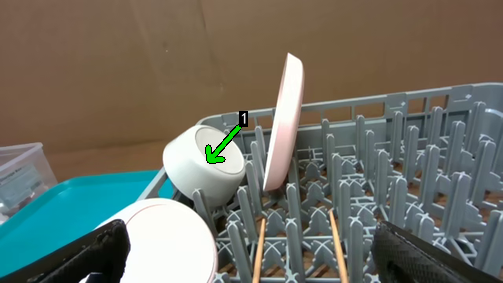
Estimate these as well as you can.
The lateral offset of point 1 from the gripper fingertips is five centimetres left.
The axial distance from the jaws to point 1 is twenty-one centimetres.
